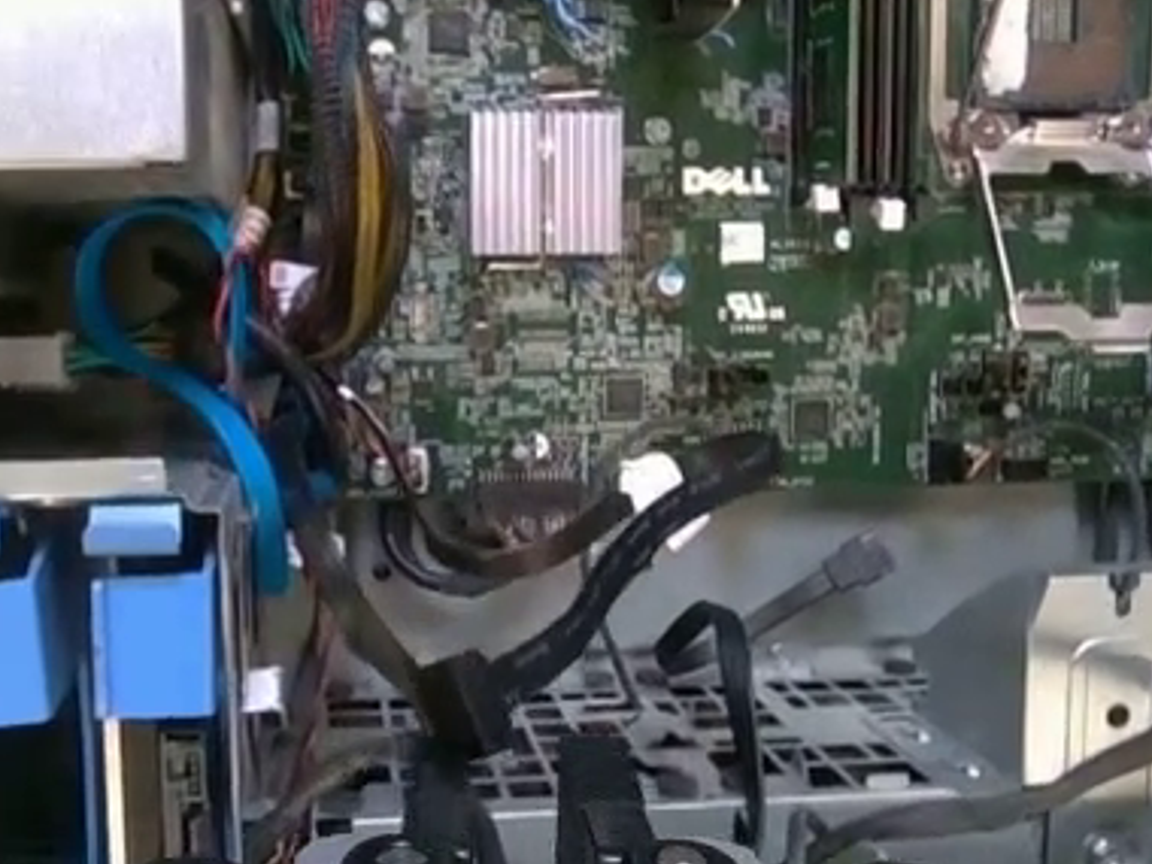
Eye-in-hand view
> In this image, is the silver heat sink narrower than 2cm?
no
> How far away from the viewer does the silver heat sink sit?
About 33.7cm.
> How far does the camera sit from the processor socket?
It's about 35.2cm away.
